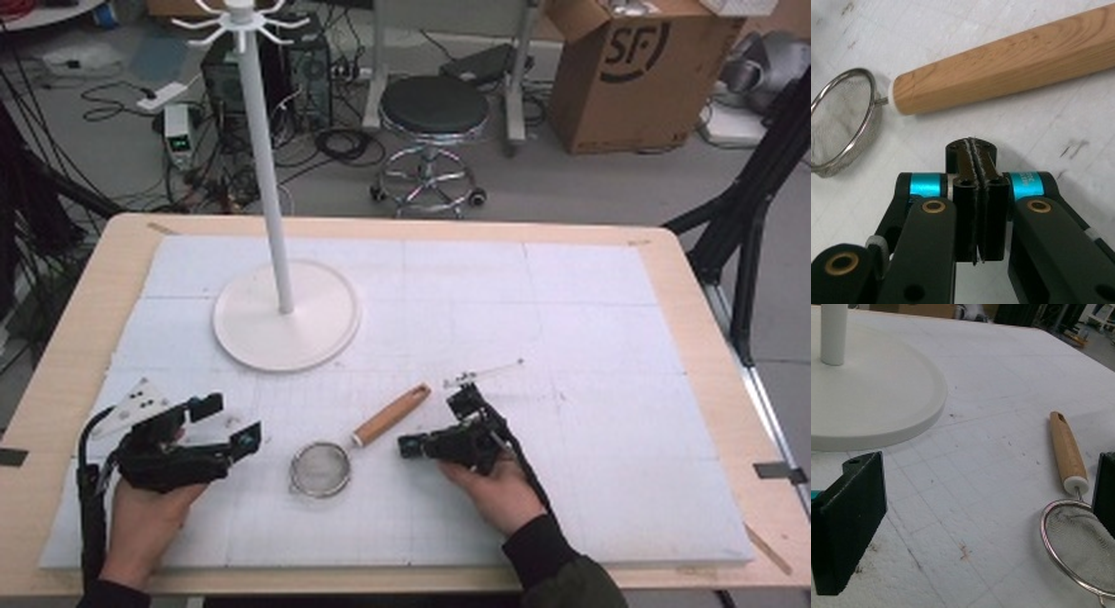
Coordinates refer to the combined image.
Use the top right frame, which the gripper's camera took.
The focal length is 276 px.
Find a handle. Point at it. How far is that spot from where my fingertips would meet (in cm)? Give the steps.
Where the fingertips would meet: pixel (961, 167), depth ≈ 11.2 cm
Handle: pixel (1051, 57), depth ≈ 9.4 cm
Forward = object depth - fingertip depth = 9.4 - 11.2 = -1.8 cm
Right of the fingertips ≈ 2.9 cm
Down from the fingertips ≈ -3.9 cm
Distance = sqrt(forward^2 + right^2 + down^2) = sqrt((-1.8)^2 + 2.9^2 + (-3.9)^2) = 5.2 cm
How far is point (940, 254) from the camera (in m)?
0.051
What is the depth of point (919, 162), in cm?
13.2
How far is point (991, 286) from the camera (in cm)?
9.3
